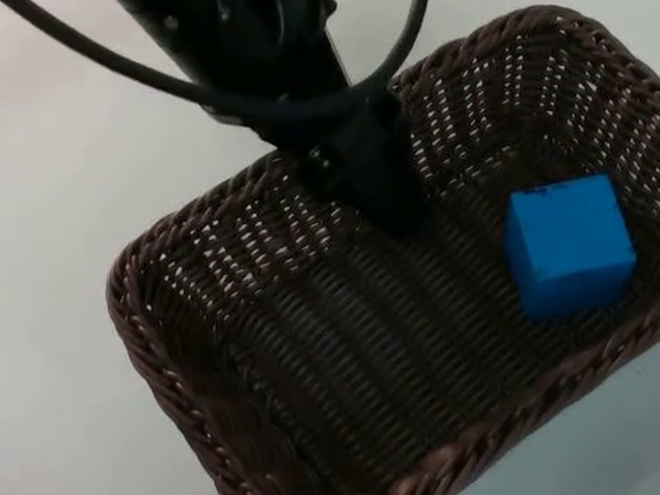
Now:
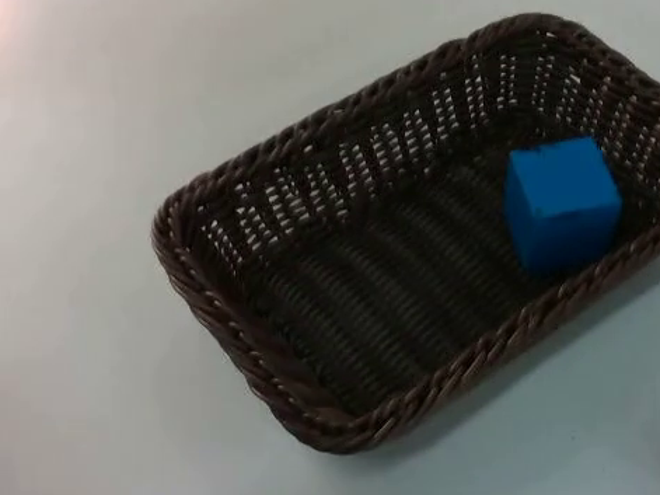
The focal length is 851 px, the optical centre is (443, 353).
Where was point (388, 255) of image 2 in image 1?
[376, 294]
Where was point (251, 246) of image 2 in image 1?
[223, 287]
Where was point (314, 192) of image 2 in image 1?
[292, 224]
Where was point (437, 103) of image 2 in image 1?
[432, 115]
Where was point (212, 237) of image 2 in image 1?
[177, 286]
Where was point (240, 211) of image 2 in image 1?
[208, 253]
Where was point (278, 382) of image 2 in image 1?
[246, 487]
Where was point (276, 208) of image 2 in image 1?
[250, 245]
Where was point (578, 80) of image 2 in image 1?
[593, 87]
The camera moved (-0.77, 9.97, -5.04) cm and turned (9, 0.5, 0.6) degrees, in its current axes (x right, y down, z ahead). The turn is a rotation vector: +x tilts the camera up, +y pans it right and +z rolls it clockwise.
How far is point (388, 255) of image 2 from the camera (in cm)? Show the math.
Match in image 1: (376, 294)
Lens distortion: small
Corrected for the turn = (376, 294) rotated by (-9, -0.5, -0.6) degrees = (368, 429)
Parallax in y = 429 - 255 = 174 px
Pixels from centre = 429 - 353 = 76 px
Depth = (focal length * move down - pixels from centre * move ahead) / parallax = (851 * 9.97 - 76 * (-5.04)) / 174 = (8484.47 - (-383.04)) / 174 = 8867.51 / 174 = 51.0 cm
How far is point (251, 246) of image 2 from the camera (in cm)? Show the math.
Match in image 1: (223, 287)
Lens distortion: small
Corrected for the turn = (223, 287) rotated by (-9, -0.5, -0.6) degrees = (215, 423)
Parallax in y = 423 - 246 = 177 px
Pixels from centre = 423 - 353 = 70 px
Depth = (focal length * move down - pixels from centre * move ahead) / parallax = (851 * 9.97 - 70 * (-5.04)) / 177 = (8484.47 - (-352.8)) / 177 = 8837.27 / 177 = 49.9 cm
